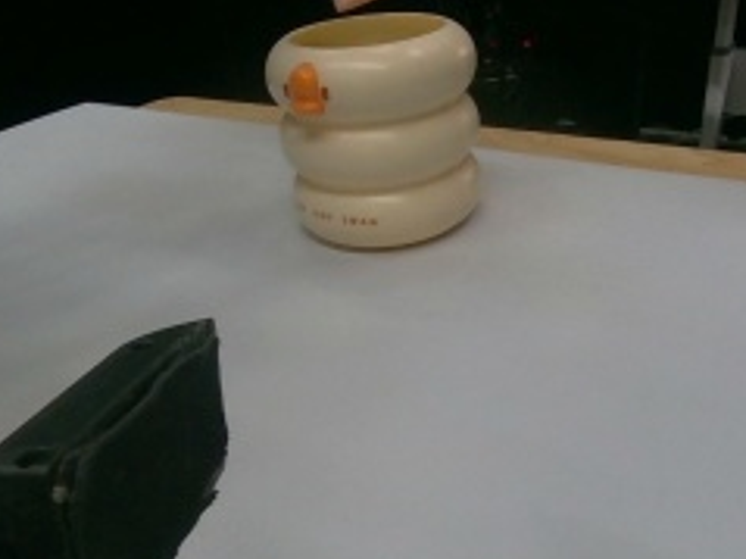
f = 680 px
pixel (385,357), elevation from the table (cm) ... 0.0
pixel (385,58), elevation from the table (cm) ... 9.3
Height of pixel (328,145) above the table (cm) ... 5.7
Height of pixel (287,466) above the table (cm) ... 0.0
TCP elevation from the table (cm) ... 9.3
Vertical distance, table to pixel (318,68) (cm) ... 9.2
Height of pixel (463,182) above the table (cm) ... 2.6
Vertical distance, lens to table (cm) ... 16.2
